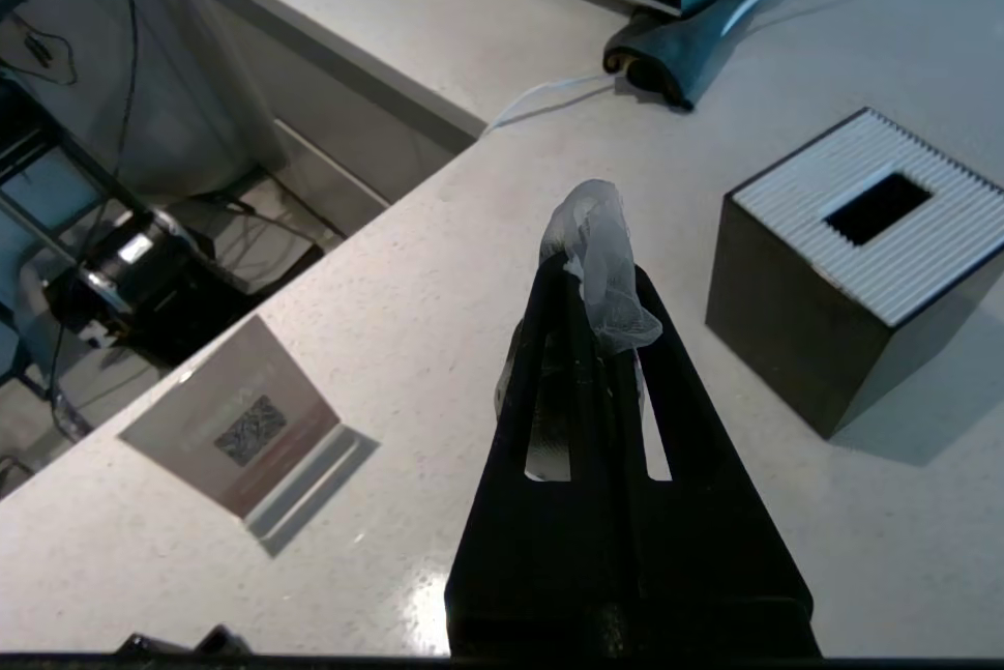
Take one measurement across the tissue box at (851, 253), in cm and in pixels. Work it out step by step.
Real size ≈ 19.1 cm
Endpoints: (746, 361), (946, 156)
Apparent size = √((946 - 746)² + (361 - 156)²) = 286 px
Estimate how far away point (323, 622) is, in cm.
45.7
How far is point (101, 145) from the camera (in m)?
1.48
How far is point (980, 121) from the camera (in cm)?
64.3
